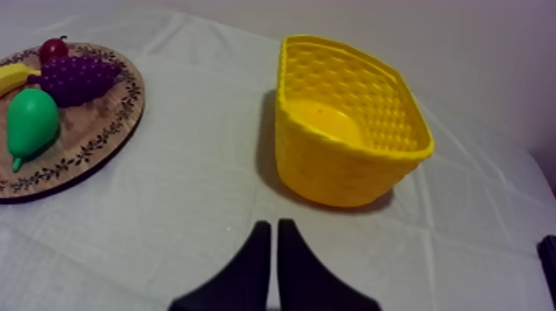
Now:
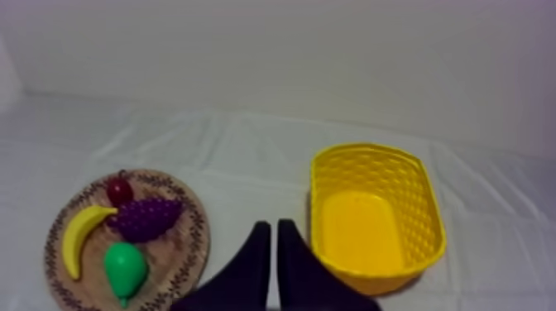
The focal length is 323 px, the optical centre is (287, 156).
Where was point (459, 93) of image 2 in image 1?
[435, 44]
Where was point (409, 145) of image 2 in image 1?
hidden
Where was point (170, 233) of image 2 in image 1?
[97, 102]
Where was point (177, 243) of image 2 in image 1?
[102, 111]
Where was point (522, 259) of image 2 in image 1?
[494, 215]
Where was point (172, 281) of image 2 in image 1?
[84, 147]
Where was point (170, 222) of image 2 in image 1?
[101, 90]
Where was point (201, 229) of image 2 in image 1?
[135, 100]
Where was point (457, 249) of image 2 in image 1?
[429, 186]
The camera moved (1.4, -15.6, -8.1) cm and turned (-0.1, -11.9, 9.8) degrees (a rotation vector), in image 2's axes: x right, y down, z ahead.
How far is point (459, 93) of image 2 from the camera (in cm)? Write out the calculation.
Same point in image 1: (435, 44)
Lens distortion: too large to triangulate
Estimated depth ~ 58.0 cm
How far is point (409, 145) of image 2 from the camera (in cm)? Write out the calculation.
Same point in image 1: hidden, so can't triangulate
Estimated depth ~ 64.2 cm
